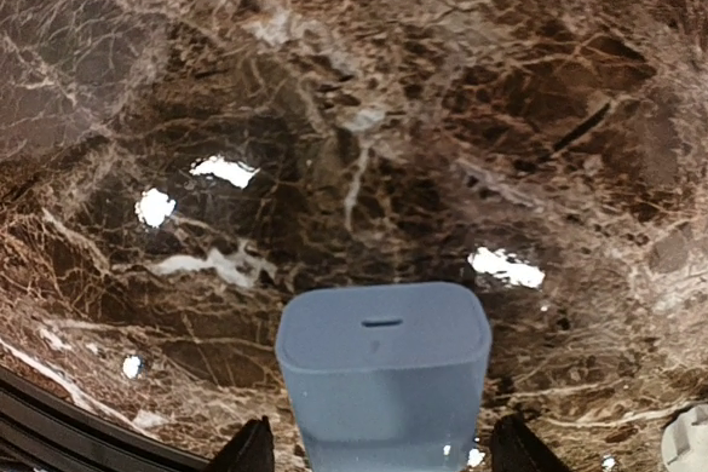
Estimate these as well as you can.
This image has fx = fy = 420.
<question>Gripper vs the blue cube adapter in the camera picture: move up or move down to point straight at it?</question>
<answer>up</answer>
